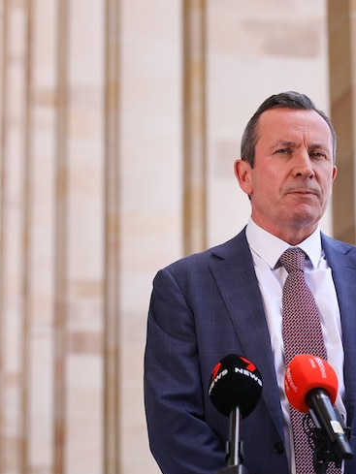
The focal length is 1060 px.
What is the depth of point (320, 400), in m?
2.283
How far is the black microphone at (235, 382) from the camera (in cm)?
230.1
